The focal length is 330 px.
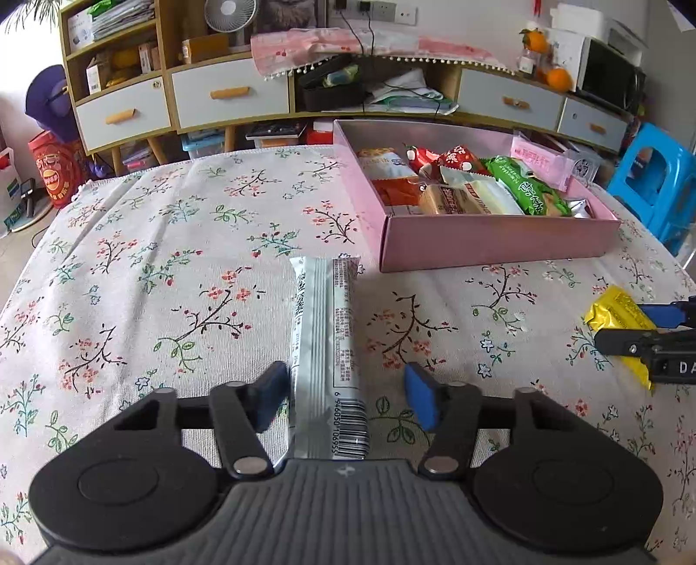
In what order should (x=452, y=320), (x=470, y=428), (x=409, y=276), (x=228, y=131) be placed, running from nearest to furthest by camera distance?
1. (x=470, y=428)
2. (x=452, y=320)
3. (x=409, y=276)
4. (x=228, y=131)

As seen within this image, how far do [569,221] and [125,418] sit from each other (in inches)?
11.50

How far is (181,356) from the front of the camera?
0.165 metres

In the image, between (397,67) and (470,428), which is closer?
(470,428)

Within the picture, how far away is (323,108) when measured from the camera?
0.875m

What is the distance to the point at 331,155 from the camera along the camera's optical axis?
0.341m

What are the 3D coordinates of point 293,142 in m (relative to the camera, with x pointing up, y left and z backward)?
(0.502, 0.167, -0.970)

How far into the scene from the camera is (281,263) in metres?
0.218

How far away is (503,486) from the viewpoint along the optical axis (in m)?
0.049

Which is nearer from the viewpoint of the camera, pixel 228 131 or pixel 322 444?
pixel 322 444

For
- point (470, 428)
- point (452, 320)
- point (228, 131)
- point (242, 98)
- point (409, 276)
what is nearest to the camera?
point (470, 428)

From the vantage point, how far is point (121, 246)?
0.759ft

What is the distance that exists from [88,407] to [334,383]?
0.147 meters

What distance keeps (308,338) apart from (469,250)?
0.444 ft

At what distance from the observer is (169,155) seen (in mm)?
944

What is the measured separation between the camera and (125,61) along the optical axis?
69.9 cm

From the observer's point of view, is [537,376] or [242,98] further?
[242,98]

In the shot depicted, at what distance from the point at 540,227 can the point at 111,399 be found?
30.6 cm

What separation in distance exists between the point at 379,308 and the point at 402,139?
23.3cm

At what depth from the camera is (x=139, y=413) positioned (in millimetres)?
75

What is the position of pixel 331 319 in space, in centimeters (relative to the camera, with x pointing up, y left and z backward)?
(-1.1, 0.6, -14.7)

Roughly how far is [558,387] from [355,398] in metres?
0.130

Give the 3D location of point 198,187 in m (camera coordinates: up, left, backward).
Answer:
(0.109, 0.148, -0.291)
